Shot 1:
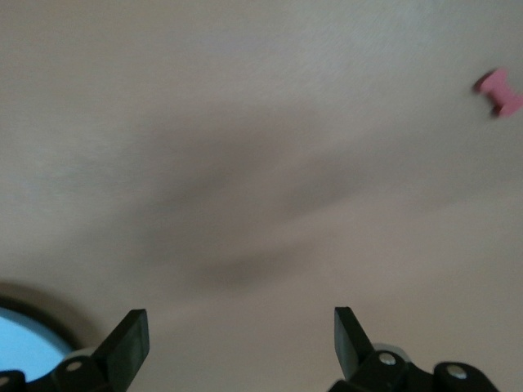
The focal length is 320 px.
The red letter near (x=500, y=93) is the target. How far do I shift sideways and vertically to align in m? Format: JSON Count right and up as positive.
{"right_m": 0.181, "up_m": 0.126}
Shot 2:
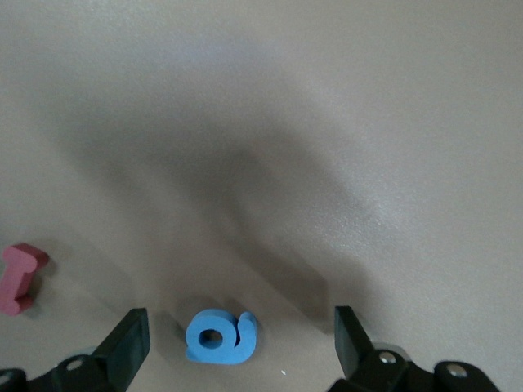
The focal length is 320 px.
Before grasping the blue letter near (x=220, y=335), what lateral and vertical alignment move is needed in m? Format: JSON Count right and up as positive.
{"right_m": -0.010, "up_m": -0.006}
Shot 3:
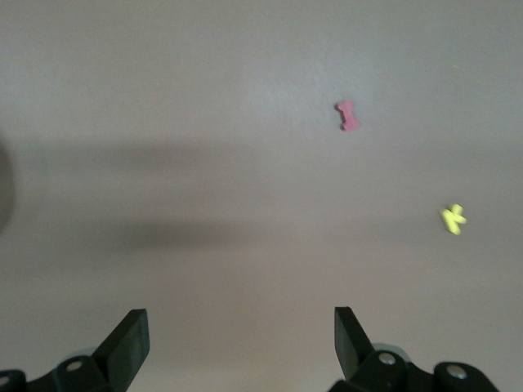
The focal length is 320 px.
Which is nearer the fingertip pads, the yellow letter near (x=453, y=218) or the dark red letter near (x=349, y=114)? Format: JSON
{"estimate": "dark red letter"}
